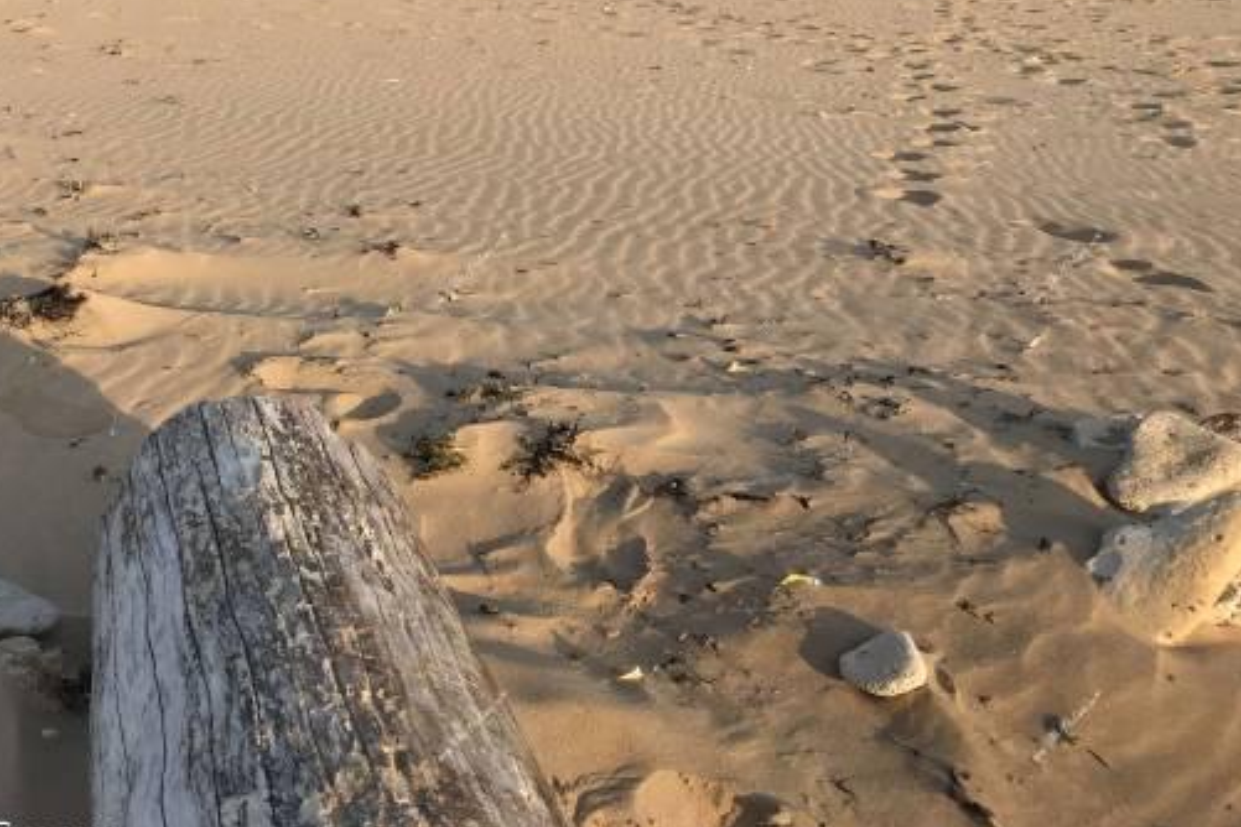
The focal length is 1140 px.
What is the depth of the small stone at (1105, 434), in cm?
401.6
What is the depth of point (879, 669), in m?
2.922
